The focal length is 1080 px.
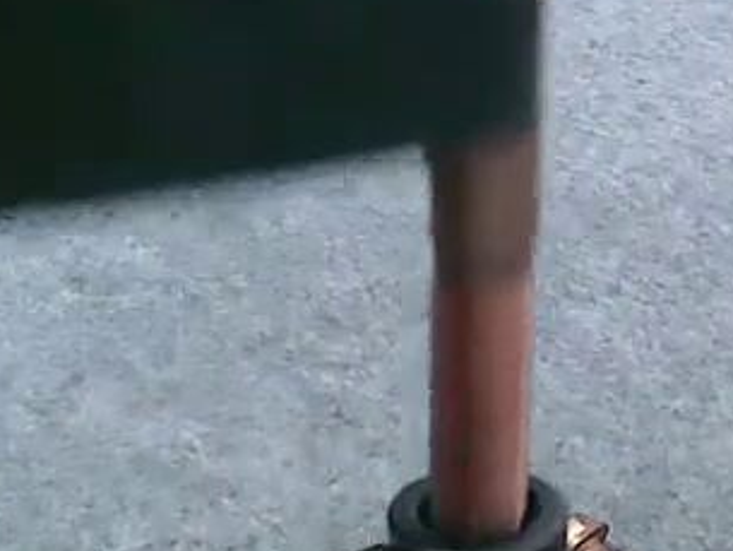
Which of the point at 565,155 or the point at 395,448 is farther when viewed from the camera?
the point at 565,155

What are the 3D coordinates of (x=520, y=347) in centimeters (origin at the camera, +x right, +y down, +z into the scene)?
(1.6, 0.7, 11.2)

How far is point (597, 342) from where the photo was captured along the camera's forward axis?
379 millimetres

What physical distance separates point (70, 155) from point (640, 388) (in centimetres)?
30.9

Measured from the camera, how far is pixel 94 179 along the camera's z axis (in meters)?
0.08

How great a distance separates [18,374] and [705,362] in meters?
0.23

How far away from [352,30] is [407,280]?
308mm

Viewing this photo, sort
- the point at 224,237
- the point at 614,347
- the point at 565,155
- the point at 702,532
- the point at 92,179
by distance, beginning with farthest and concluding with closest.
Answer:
the point at 565,155
the point at 224,237
the point at 614,347
the point at 702,532
the point at 92,179

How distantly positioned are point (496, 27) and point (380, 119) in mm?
14

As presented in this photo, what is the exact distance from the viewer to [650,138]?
472mm

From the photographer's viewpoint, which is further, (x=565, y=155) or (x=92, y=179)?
(x=565, y=155)

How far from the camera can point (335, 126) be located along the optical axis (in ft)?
0.32

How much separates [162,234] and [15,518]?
13.1 centimetres

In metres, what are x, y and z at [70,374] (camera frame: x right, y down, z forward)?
(-0.094, 0.033, 0.369)

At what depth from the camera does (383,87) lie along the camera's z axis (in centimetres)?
9.8

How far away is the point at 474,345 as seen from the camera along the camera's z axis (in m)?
0.11

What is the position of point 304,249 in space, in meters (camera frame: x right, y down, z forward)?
(-0.023, -0.010, 0.415)

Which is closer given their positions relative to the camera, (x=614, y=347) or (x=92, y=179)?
(x=92, y=179)

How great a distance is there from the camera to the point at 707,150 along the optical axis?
0.47m

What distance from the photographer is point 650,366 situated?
0.37 meters

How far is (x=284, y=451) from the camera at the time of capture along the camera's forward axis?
0.34 meters

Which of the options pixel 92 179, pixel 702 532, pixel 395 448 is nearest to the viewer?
pixel 92 179
